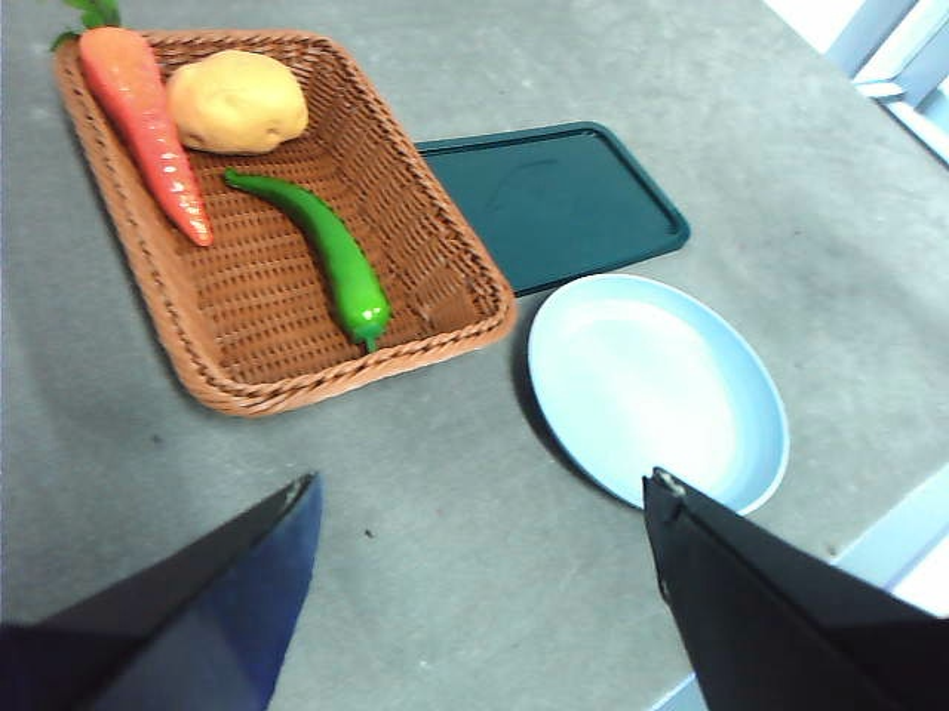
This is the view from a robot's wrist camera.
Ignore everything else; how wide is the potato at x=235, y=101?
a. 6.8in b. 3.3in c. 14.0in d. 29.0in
b. 3.3in

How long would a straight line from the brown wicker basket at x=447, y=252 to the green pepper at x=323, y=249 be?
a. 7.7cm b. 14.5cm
a. 7.7cm

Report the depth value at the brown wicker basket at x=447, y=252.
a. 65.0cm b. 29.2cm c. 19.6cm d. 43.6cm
d. 43.6cm

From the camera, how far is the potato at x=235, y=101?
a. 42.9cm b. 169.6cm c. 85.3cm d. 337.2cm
a. 42.9cm

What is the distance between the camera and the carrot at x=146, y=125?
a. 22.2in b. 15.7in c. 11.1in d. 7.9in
b. 15.7in

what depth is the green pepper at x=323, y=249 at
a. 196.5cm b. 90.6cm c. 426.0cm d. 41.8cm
d. 41.8cm

